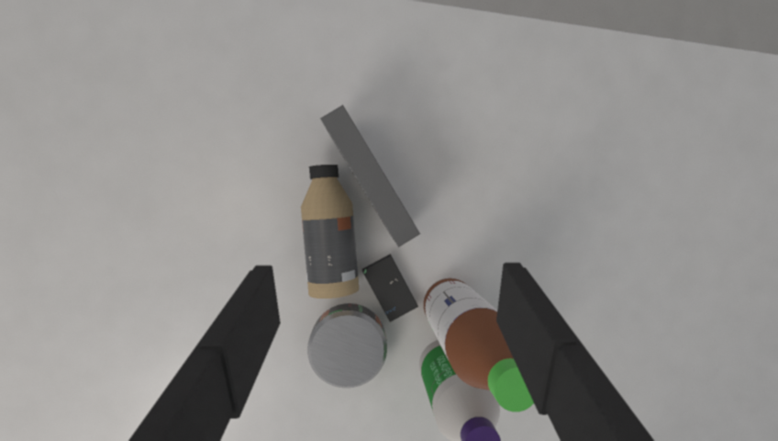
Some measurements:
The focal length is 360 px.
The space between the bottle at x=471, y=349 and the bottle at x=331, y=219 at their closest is 3.0 inches.
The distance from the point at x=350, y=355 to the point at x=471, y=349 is 6.2 inches.
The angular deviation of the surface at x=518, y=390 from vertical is 90°.
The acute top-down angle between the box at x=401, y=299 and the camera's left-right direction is 62°.
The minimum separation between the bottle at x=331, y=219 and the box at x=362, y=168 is 0.3 inches.
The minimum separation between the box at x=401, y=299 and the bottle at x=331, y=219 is 0.3 inches.
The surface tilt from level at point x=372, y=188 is 0°.
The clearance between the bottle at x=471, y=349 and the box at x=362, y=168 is 2.8 inches.
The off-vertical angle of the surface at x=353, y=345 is 90°.
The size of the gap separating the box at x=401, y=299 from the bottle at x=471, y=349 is 0.3 inches.
